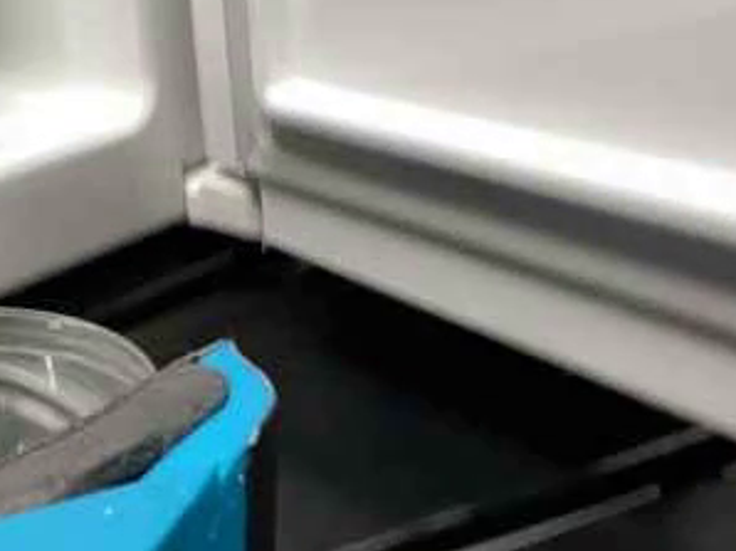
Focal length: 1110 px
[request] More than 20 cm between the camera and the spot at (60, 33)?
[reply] yes
